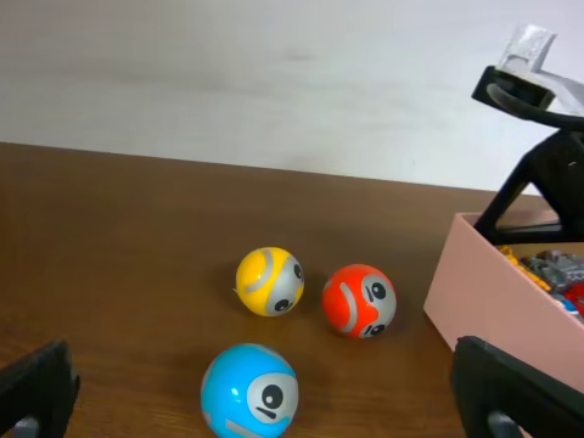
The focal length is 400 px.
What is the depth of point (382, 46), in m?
0.536
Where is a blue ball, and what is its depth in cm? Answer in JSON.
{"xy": [248, 382], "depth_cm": 22.0}
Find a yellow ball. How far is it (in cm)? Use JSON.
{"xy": [270, 274], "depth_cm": 31.9}
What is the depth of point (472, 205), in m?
0.564
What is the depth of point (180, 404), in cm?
26.9
